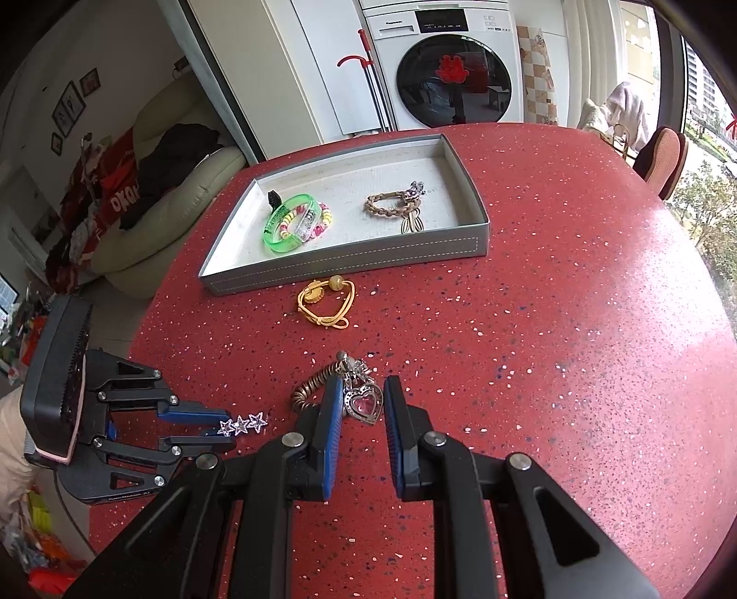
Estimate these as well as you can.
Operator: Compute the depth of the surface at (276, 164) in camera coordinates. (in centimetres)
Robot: That's 49.5 cm.
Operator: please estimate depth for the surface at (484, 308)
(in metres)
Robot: I'd estimate 0.202 m.
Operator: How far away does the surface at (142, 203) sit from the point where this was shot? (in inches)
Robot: I'd say 38.3 in.
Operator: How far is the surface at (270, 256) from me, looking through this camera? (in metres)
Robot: That's 0.304 m.
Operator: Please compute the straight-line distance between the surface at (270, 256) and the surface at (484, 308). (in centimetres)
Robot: Roughly 22.9 cm.
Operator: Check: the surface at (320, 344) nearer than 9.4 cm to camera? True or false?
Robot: False.
